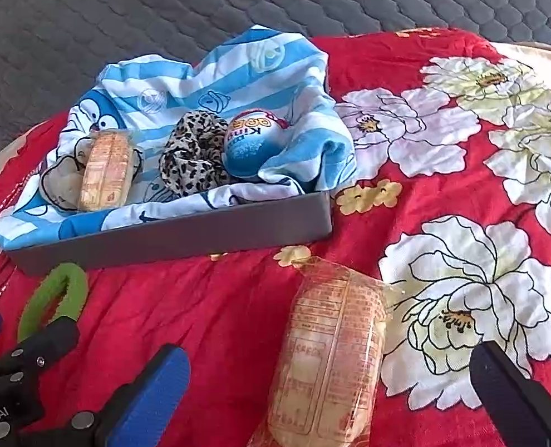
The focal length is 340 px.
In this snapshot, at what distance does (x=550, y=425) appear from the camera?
4.9cm

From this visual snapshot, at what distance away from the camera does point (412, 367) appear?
5.32 inches

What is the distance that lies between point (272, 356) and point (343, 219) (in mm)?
94

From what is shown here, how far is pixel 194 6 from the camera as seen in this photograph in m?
0.518

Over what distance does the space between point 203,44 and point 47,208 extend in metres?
0.426

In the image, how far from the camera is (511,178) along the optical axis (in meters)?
0.189

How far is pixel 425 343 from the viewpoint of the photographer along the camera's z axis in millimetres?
141

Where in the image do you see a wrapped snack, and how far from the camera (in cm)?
(329, 369), 12.7 cm

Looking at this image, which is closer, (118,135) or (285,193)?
(285,193)

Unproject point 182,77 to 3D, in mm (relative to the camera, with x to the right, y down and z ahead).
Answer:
(-112, -168, 360)

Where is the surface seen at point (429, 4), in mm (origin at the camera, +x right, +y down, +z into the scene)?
(262, -414, 488)

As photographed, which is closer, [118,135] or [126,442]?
[126,442]

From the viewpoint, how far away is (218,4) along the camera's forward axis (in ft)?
1.694

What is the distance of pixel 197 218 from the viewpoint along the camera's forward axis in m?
0.202

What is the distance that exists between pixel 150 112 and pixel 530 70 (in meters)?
0.441

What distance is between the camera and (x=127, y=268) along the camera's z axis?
23.9 centimetres

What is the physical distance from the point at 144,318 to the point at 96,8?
63.7cm

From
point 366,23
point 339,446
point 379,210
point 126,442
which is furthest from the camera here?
point 366,23
